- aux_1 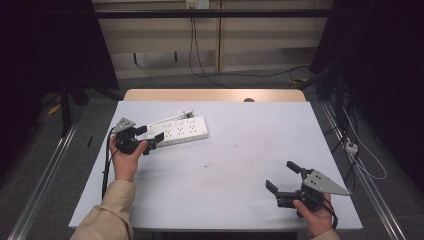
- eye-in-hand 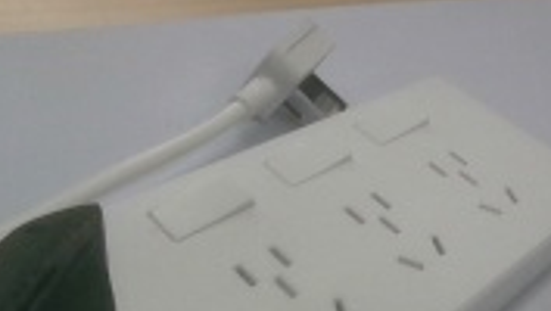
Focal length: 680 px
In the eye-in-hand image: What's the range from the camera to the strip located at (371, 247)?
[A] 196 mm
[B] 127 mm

A

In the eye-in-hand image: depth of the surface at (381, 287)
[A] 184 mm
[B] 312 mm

A

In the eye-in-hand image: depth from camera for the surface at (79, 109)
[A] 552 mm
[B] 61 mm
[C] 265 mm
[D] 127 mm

C

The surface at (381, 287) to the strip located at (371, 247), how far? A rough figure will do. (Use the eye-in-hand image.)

15 mm

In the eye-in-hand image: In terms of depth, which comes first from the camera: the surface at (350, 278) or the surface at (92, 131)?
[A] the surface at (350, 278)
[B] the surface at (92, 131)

A

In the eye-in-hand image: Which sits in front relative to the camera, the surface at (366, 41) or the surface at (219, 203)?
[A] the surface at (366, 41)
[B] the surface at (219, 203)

B

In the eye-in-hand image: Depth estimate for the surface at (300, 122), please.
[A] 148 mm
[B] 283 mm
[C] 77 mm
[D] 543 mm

B

